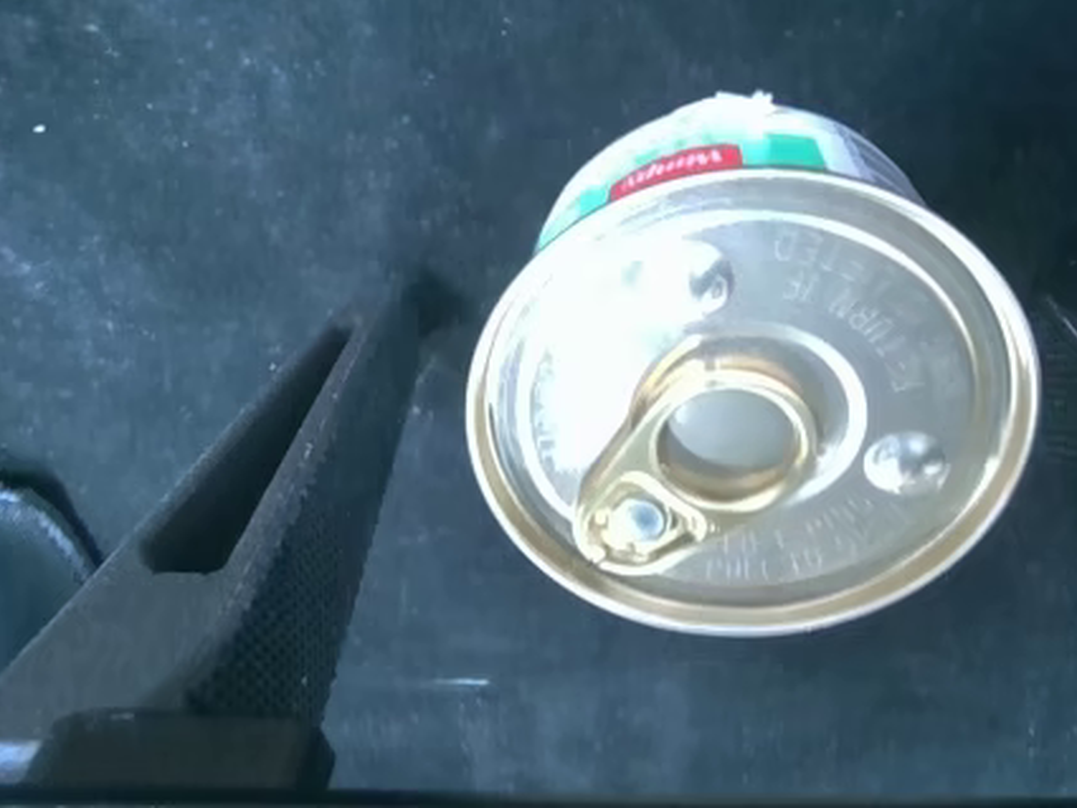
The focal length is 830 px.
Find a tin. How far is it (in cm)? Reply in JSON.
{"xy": [753, 401], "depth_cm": 9.2}
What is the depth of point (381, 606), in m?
0.159
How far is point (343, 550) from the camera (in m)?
0.098
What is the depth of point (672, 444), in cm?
9.5
